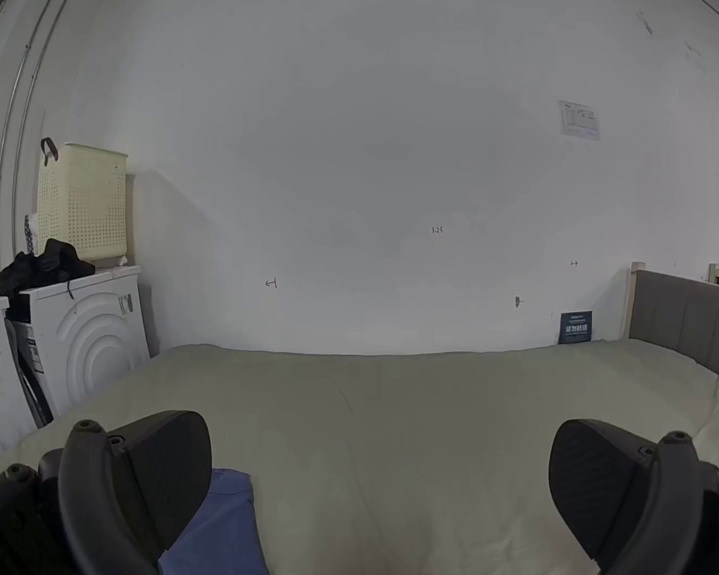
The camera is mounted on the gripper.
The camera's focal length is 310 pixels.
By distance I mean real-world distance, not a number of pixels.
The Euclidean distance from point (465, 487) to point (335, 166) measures 1.080 m.
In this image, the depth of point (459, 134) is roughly 1.053 m.
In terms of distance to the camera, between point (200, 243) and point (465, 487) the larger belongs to point (200, 243).
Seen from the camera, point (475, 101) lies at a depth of 1.021 m.
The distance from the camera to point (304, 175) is 1.120 m.
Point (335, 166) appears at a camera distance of 1.107 m.
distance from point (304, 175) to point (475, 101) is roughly 0.744 m
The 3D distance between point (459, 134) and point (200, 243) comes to 1.141 m.
